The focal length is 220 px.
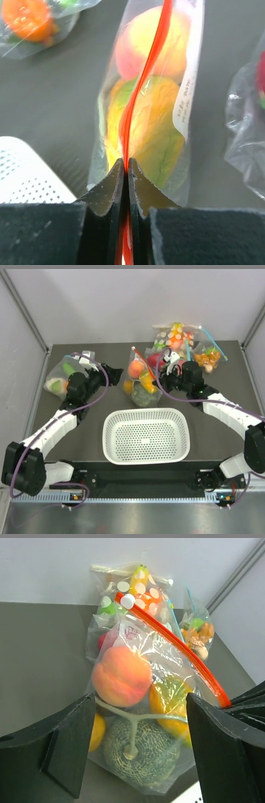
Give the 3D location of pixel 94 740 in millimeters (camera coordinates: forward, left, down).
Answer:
(302, 53, 98)

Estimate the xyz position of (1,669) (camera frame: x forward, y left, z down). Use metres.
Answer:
(0.391, 0.235, -0.002)

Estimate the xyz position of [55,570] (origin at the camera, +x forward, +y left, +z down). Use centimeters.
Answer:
(48.0, 17.1, -22.2)

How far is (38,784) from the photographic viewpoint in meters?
0.07

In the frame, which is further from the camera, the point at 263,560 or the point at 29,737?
the point at 263,560

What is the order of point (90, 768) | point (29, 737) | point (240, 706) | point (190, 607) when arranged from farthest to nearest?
point (190, 607) → point (90, 768) → point (240, 706) → point (29, 737)

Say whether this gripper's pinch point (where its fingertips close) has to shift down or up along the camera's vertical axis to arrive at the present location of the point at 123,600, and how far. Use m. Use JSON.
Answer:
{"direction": "up", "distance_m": 0.099}

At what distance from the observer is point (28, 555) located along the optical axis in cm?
43.1

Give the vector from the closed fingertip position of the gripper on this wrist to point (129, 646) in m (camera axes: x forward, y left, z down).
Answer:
(0.119, 0.010, -0.049)

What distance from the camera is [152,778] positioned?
0.972 ft

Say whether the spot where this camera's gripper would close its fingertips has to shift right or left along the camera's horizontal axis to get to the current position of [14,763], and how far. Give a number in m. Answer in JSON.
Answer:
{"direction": "left", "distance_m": 0.037}

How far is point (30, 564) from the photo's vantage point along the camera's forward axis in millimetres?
446

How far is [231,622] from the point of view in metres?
0.83

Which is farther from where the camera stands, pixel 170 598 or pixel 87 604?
pixel 170 598

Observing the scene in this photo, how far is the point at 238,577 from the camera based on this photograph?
0.77 m

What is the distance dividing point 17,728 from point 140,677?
0.736 ft

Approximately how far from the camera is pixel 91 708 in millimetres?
142

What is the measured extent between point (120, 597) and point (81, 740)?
0.18m

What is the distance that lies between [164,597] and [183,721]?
1.285 feet

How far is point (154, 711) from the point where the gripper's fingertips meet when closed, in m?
0.13

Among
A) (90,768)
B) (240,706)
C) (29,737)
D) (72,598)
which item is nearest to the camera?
(29,737)

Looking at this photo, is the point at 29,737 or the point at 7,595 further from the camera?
the point at 7,595

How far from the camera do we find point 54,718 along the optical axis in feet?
0.33

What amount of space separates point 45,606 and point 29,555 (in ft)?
0.40

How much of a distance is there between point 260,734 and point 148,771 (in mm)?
242

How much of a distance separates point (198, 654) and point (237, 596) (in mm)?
350

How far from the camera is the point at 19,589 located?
479mm
